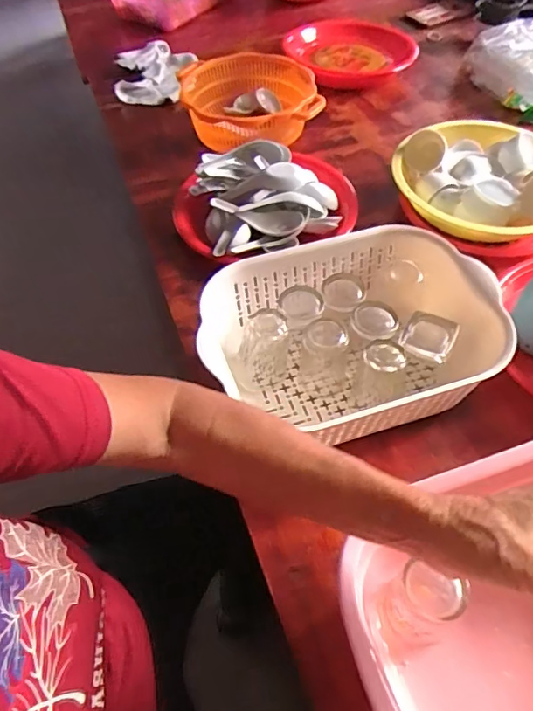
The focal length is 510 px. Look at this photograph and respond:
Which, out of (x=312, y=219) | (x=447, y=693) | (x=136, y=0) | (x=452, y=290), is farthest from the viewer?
(x=136, y=0)

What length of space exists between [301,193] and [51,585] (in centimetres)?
55.7

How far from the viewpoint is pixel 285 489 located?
0.336 meters

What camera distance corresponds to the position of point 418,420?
53.7 cm

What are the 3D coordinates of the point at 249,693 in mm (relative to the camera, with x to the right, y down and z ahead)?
(-26, 526, 796)

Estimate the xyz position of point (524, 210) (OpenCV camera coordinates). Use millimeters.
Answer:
(335, -188, 665)

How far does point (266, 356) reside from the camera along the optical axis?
0.592 m

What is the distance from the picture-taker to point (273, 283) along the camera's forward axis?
594 mm

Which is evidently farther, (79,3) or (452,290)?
(79,3)

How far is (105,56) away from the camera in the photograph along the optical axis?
1094 millimetres

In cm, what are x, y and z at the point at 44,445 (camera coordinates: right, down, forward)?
(-12.1, 4.9, 27.9)

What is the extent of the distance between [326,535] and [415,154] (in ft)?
1.847

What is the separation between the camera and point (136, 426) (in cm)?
33.0

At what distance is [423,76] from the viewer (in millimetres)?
985

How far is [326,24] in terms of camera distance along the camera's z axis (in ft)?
3.621

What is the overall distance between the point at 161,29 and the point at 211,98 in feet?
1.266

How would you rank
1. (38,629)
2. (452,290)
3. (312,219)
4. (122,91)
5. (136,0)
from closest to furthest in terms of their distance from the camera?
1. (38,629)
2. (452,290)
3. (312,219)
4. (122,91)
5. (136,0)

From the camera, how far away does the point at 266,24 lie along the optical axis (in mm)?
1218

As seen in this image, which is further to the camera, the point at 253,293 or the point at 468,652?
the point at 253,293

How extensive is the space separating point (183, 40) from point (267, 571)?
3.769ft

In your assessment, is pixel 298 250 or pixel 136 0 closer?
pixel 298 250

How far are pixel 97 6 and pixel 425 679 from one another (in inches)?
56.99

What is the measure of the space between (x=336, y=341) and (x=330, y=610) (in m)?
0.246
